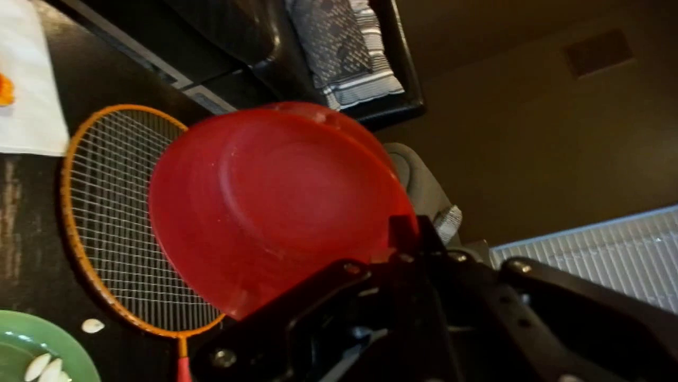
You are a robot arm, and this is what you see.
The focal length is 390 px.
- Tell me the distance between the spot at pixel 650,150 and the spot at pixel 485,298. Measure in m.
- around 2.806 m
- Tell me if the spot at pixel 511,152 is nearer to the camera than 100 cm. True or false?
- false
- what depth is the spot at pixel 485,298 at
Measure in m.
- around 0.098 m
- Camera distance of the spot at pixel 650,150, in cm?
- around 226.5 cm
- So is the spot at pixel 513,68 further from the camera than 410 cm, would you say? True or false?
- false
